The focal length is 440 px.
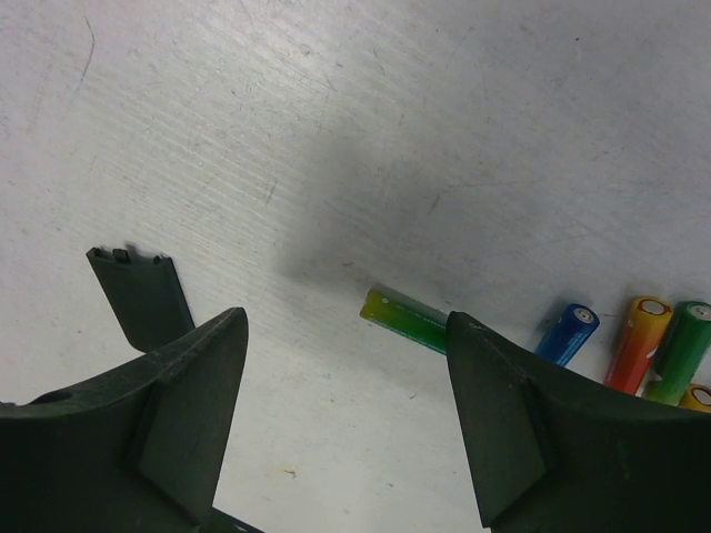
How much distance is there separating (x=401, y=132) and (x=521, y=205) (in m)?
0.040

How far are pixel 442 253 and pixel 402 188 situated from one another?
0.026 m

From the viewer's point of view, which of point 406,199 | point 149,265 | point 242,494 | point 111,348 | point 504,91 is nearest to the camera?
point 504,91

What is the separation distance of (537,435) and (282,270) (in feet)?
0.355

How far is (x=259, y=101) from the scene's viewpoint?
12.6 cm

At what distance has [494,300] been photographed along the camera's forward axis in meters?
0.147

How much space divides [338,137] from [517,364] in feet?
0.255

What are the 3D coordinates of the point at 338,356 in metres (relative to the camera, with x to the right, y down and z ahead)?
(-0.006, 0.039, 0.185)

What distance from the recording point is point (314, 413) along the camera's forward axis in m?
0.215

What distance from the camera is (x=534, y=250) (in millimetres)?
132

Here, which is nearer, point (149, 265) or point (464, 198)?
point (464, 198)

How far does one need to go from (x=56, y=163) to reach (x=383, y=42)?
130 millimetres

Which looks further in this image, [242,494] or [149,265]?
[242,494]

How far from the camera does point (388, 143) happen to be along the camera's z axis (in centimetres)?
12.4

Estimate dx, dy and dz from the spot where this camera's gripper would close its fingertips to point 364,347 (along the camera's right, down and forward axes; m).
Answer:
(0.008, 0.014, 0.027)

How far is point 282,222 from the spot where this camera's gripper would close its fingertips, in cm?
3.9

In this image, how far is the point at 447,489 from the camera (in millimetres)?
225

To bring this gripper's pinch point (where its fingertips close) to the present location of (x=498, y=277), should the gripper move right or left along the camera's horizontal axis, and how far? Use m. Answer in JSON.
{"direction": "right", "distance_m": 0.050}

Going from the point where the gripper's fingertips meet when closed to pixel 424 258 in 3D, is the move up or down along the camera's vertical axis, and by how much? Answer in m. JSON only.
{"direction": "up", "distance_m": 0.021}

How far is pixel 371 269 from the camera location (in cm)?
15.2

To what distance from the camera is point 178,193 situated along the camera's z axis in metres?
0.154

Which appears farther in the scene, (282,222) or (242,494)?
(242,494)

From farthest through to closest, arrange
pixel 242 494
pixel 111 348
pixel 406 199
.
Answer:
pixel 242 494, pixel 111 348, pixel 406 199

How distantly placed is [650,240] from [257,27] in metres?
0.122

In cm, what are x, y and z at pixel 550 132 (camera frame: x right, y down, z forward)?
(5.0, -3.4, 11.1)

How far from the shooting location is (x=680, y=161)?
10.7 cm

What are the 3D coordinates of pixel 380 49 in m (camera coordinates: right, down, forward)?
(0.007, -0.054, 0.110)
